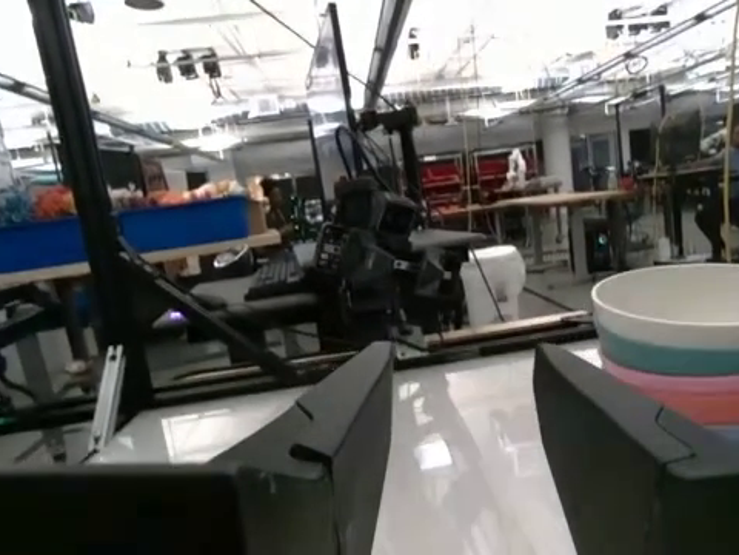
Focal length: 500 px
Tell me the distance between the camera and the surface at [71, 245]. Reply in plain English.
In camera coordinates, the surface at [71, 245] has a depth of 2.67 metres.
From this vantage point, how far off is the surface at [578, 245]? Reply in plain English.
The camera's distance to the surface at [578, 245] comes out to 4.62 metres.
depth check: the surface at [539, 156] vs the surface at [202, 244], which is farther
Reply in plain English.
Of the pair the surface at [539, 156] and the surface at [202, 244], the one farther out is the surface at [539, 156].
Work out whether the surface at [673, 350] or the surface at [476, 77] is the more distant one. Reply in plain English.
Looking at the surface at [673, 350] and the surface at [476, 77], the one further back is the surface at [476, 77].
